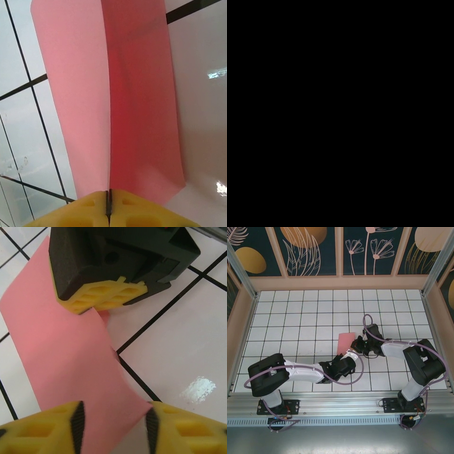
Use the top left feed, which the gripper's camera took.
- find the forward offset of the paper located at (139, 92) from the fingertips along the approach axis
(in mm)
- 26 mm
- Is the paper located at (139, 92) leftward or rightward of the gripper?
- Right
